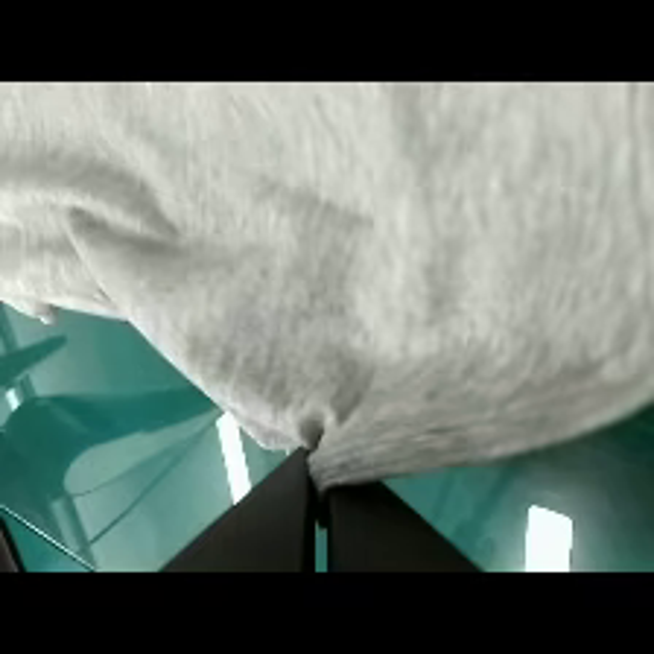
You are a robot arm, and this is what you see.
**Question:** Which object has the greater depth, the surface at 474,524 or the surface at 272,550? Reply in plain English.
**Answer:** The surface at 474,524 is further away.

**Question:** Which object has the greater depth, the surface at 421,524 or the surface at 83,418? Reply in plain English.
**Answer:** The surface at 83,418 is further away.

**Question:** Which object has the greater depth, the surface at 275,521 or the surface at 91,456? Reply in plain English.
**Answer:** The surface at 91,456 is further away.

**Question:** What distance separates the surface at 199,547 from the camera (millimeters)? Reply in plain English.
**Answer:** The camera is 112 mm from the surface at 199,547.

